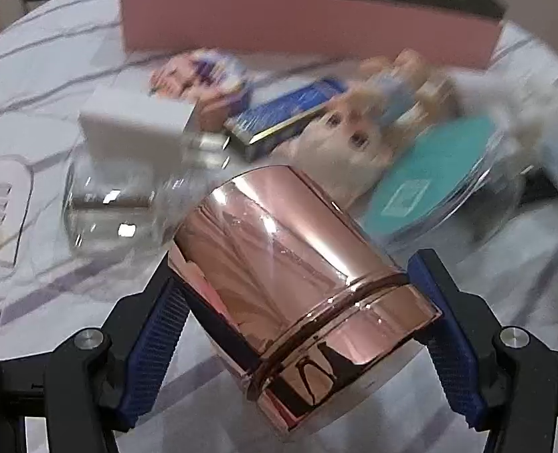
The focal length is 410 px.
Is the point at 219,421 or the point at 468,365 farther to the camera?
the point at 219,421

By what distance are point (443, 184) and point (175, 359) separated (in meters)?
0.111

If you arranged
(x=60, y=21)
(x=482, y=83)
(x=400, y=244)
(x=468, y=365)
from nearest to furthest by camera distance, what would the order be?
(x=468, y=365)
(x=400, y=244)
(x=482, y=83)
(x=60, y=21)

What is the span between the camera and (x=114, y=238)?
0.512 feet

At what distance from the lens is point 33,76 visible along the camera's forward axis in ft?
0.701

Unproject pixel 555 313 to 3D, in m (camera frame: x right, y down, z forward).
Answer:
(0.120, 0.045, 0.150)

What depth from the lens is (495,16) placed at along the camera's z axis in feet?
0.794

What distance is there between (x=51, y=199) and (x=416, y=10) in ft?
0.814

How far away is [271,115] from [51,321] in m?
0.139

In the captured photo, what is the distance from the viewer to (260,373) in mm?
76

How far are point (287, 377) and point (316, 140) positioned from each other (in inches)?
4.79

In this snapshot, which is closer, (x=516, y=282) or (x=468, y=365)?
(x=468, y=365)

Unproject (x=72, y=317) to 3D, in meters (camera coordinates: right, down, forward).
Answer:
(-0.074, 0.036, 0.134)

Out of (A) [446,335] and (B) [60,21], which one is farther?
(B) [60,21]

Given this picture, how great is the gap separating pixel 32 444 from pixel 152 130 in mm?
128

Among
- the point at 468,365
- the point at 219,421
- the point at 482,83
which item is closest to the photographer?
the point at 468,365

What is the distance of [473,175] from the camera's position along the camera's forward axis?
0.437ft

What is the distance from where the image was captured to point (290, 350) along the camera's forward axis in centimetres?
7.4

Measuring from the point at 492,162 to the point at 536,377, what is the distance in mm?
97

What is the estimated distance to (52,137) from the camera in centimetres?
18.5

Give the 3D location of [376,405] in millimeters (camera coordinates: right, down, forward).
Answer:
(31, 61, 127)

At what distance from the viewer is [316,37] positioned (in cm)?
25.1

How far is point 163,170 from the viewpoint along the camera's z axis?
0.564ft
